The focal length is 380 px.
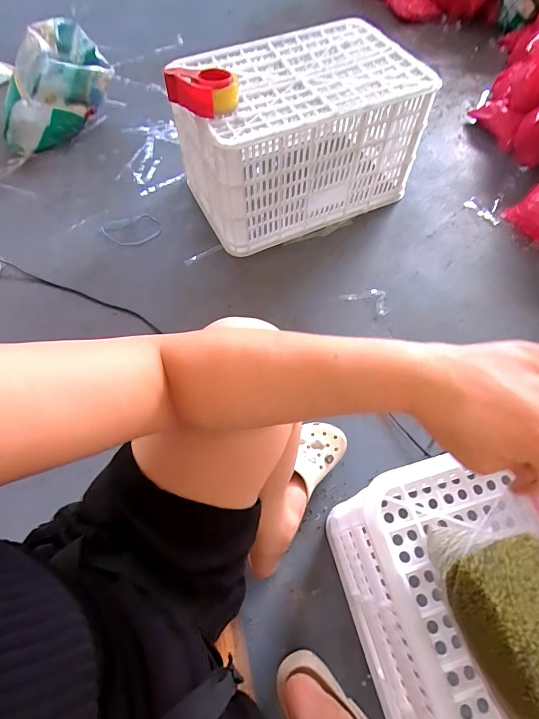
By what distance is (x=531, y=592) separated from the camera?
1.002 feet

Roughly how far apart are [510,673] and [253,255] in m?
1.003

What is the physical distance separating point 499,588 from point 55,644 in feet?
1.074

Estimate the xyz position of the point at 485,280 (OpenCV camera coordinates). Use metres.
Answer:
(0.583, -0.212, 1.017)

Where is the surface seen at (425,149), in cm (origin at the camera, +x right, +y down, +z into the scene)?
(54.1, -72.8, 130.6)

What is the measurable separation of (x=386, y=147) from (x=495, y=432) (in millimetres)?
964

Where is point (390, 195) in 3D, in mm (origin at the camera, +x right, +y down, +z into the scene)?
(365, -492, 1132)

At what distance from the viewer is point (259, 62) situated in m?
0.978

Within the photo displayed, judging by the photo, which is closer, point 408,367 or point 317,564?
point 408,367

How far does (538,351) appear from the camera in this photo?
0.270 meters

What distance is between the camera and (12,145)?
1.324 meters

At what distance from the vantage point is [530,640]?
285 millimetres

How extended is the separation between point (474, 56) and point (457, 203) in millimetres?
834

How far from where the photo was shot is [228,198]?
0.921 m

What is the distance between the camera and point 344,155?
0.947 meters

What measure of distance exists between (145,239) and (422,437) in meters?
0.942

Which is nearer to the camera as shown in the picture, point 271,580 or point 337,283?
point 271,580

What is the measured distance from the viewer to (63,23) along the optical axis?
1289mm

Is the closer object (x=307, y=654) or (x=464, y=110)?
(x=307, y=654)

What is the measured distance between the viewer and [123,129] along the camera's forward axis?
1.348m

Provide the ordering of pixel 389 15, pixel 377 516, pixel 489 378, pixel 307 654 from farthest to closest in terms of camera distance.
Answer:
pixel 389 15, pixel 307 654, pixel 377 516, pixel 489 378

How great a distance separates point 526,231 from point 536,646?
43.58 inches

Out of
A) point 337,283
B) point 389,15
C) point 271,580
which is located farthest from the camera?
point 389,15
